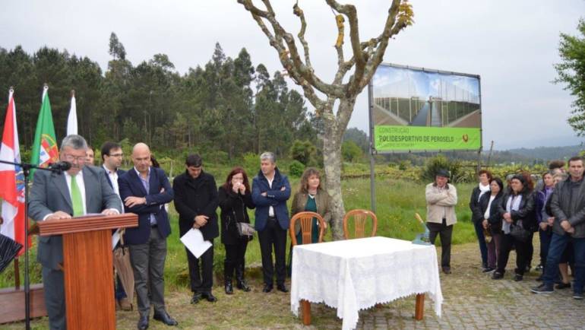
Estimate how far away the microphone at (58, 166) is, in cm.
310.4
